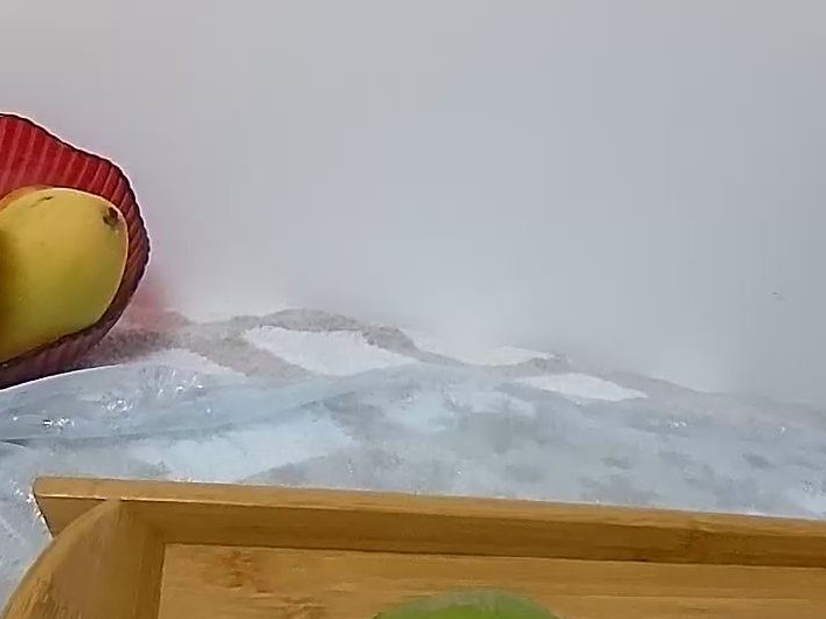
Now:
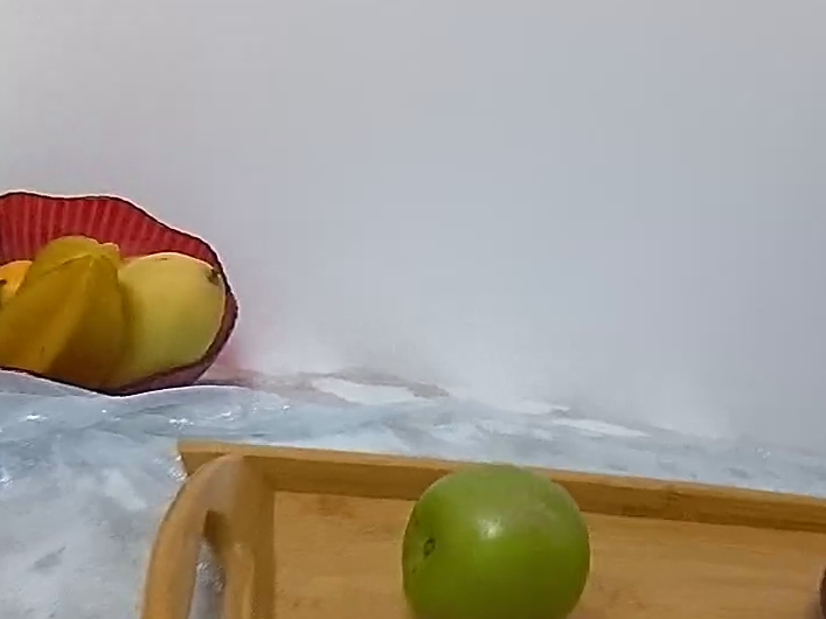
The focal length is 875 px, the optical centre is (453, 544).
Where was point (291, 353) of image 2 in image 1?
[223, 288]
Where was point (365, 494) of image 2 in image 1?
[291, 545]
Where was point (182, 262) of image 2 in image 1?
[73, 201]
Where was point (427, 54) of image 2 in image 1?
out of view
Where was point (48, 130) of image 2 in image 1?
out of view
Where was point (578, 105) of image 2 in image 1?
[574, 1]
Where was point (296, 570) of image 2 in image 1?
out of view
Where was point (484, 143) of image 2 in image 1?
[458, 42]
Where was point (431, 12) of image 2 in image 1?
out of view
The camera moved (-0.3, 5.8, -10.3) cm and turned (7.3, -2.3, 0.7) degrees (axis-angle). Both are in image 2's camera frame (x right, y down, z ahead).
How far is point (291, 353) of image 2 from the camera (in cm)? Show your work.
Match in image 1: (223, 288)
Lens distortion: too large to triangulate
Depth by eye ≈ 70.8 cm
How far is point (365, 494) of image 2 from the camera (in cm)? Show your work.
Match in image 1: (291, 545)
Lens distortion: small
Without the rotation = (291, 545) rotated by (-7.3, 2.3, -0.7) degrees = (327, 659)
Disparity in y = 659 - 494 = 165 px
Pixels from centre = 659 - 544 = 115 px
Depth = (focal length · move down - pixels from centre · move ahead) / disparity = (875 · 5.8 - 115 · (-10.3)) / 165 = (5075 - (-1184.5)) / 165 = 6259.5 / 165 = 37.9 cm
